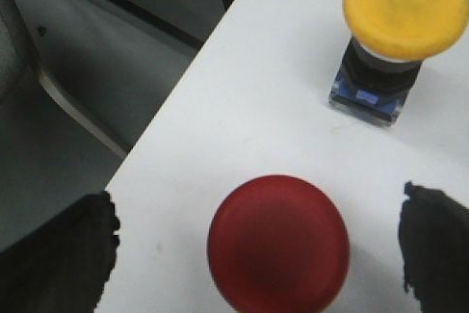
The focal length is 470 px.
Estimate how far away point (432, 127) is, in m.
0.207
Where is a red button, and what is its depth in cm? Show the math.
Position in the image: (278, 247)
Opposite edges: (208, 249), (349, 249)
Size in pixels = 349 - 208 = 141 px
True size ≈ 3.7 cm
Distance from the camera = focal length × true size / size in pixels = 470 × 3.7 / 141 = 12.3 cm
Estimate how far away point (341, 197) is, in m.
0.200
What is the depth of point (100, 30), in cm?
105.5
